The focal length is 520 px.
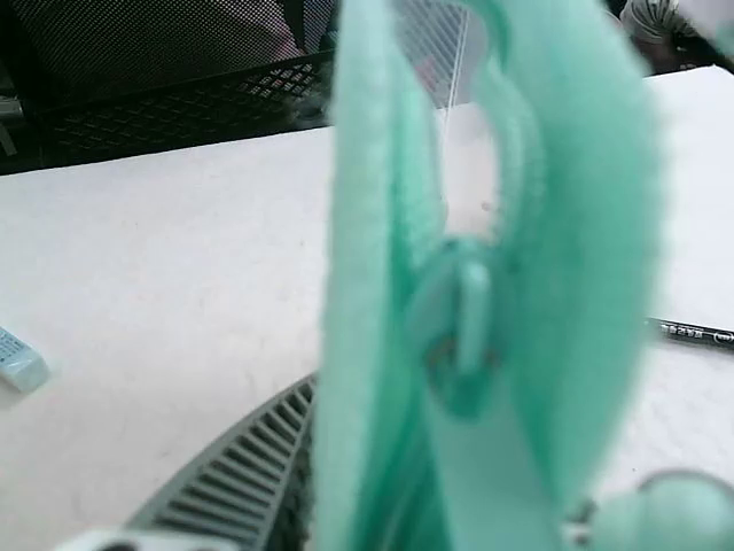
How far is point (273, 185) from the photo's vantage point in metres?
0.397

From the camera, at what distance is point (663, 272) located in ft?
1.143

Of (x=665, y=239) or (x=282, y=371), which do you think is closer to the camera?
(x=282, y=371)

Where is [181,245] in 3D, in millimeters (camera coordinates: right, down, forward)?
(-124, -21, 344)

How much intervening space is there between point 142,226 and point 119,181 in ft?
0.195

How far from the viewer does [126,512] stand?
224 millimetres

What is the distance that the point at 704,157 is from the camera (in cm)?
46.1

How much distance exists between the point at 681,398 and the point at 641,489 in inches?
2.66

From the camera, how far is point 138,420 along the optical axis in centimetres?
25.4

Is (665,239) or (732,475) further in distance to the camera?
(665,239)

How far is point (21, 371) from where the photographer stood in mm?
260

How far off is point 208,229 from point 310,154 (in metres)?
0.118

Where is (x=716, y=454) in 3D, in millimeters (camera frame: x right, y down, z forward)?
(172, 88, 256)

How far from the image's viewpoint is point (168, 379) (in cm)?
27.2

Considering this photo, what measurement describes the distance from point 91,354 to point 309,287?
125 millimetres

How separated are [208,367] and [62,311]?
0.321 ft

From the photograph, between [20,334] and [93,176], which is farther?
[93,176]

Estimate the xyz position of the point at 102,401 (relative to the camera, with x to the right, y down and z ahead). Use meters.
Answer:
(-0.133, 0.062, 0.261)

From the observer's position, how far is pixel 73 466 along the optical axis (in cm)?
23.7

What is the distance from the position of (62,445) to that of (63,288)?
108 millimetres

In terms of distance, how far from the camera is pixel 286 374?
0.907 feet
